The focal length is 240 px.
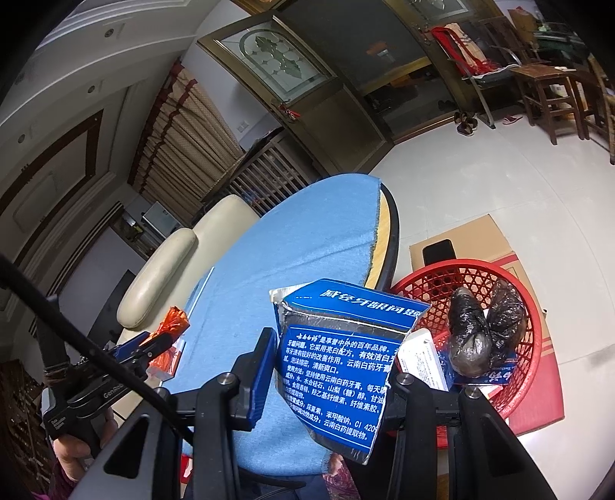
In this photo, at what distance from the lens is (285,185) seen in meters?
2.373

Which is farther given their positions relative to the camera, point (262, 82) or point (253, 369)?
point (262, 82)

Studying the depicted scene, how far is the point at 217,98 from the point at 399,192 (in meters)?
2.556

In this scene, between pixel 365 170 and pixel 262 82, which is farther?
pixel 365 170

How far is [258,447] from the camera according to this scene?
22.8 cm

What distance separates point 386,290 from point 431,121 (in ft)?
8.750

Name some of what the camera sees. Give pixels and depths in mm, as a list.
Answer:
- red basket (492, 279): 253 mm
- torn blue toothpaste box (338, 369): 83 mm

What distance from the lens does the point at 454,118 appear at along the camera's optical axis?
5.501 feet

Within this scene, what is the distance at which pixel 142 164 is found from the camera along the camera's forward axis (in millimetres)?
3301

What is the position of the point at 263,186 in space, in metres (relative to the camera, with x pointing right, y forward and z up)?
(-0.513, 2.452, 0.927)

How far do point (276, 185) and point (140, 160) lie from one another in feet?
10.366

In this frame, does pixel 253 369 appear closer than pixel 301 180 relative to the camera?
Yes

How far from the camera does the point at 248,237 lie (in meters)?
0.933

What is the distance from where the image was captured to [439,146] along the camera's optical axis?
163.8 cm

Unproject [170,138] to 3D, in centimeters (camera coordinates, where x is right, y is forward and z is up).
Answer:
(-218.0, 279.0, 206.4)

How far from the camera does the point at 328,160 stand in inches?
77.43

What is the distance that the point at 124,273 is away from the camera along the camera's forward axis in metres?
3.519

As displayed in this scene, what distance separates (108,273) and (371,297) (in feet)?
16.591
